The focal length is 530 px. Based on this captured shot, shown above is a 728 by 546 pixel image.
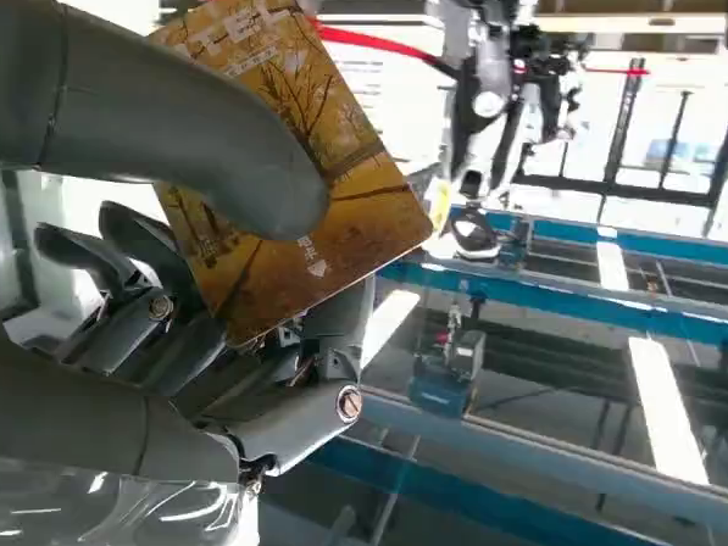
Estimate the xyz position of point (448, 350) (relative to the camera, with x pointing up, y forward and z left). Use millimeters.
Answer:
(-353, 2435, -375)

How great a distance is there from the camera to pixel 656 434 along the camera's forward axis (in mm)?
2734

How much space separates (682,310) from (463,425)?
252.9 centimetres

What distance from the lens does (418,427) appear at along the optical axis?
2689mm

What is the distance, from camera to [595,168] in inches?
297.22

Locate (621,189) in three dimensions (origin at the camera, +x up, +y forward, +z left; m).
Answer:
(1.133, 7.519, -3.474)

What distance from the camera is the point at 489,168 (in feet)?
6.340

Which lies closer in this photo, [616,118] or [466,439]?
[466,439]

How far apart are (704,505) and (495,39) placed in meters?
2.041

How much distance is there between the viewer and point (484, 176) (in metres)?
1.945

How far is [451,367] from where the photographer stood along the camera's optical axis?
7.969ft

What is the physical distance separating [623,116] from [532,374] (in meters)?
5.023

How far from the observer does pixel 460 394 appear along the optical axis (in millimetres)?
2403

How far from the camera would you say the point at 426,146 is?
24.871ft

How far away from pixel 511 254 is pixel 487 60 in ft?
9.648

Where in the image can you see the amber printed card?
(359, 224)
